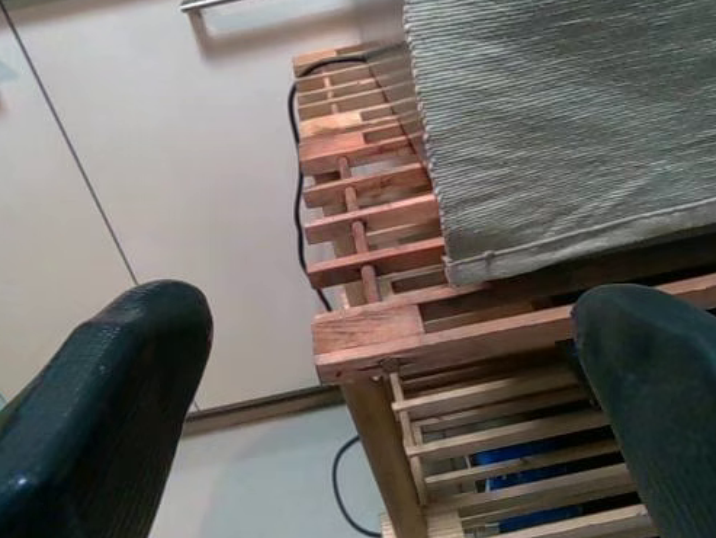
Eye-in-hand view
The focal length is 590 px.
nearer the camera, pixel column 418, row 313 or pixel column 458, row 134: pixel column 458, row 134
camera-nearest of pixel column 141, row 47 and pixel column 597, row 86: pixel column 597, row 86
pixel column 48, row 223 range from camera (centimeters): 77.3
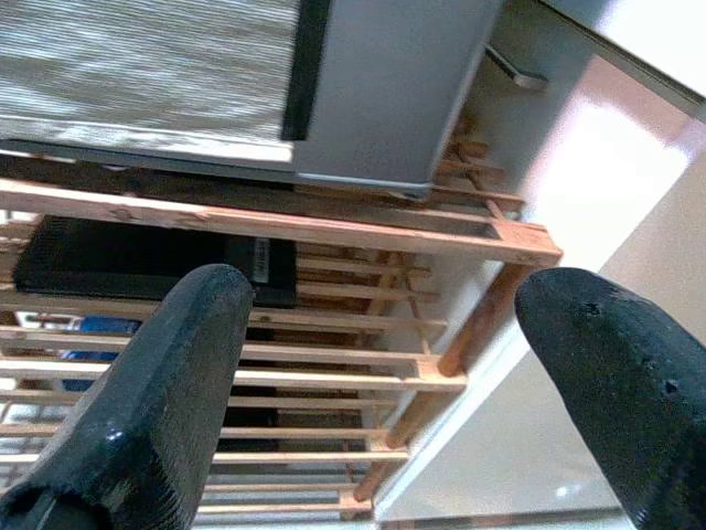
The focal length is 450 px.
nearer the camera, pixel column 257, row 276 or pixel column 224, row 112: pixel column 224, row 112
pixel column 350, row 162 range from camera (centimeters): 27.1
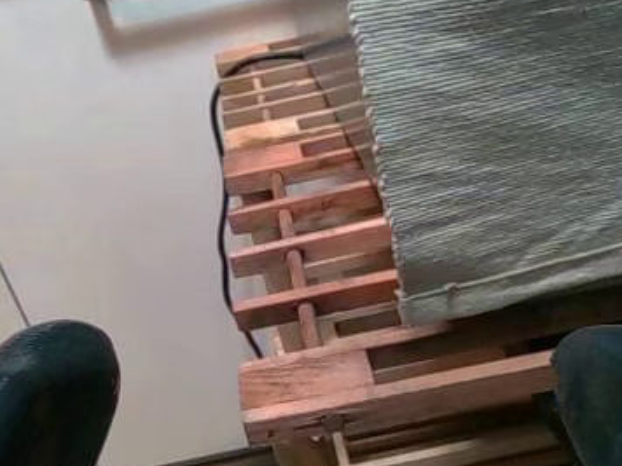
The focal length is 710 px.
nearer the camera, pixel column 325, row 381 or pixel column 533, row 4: pixel column 533, row 4
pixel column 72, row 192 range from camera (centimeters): 74.4
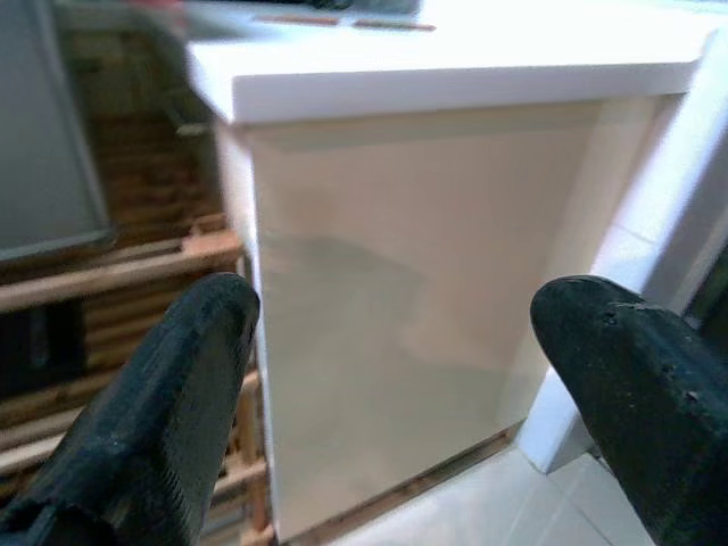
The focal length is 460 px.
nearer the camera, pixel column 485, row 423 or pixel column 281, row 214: pixel column 281, row 214
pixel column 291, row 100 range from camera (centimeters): 32.1
